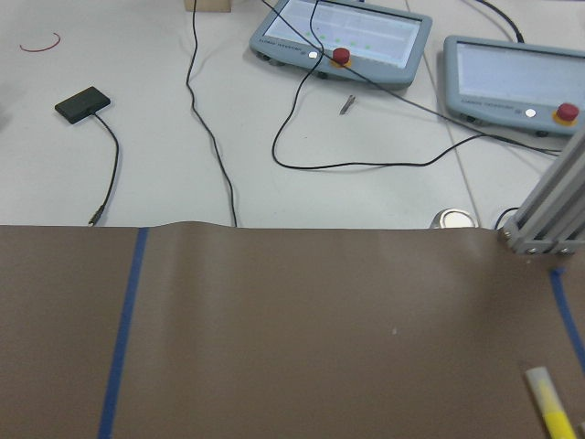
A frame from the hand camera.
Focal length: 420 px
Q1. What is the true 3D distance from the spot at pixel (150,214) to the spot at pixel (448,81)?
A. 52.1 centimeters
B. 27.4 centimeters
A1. A

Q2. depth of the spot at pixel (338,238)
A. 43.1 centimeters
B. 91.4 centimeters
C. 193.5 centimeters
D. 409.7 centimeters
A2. A

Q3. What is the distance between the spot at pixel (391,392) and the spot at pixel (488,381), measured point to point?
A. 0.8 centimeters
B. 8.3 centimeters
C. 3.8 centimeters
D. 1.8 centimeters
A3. B

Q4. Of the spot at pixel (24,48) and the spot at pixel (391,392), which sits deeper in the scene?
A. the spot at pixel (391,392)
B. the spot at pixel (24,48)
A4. B

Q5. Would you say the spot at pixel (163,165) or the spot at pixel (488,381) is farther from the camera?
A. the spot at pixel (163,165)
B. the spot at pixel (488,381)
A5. A

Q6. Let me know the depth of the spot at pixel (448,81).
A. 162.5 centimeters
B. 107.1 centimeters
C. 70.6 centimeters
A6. C

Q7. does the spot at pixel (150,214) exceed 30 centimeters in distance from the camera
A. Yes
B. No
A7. A

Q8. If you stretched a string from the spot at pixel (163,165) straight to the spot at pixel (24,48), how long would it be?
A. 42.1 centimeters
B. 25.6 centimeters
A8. A

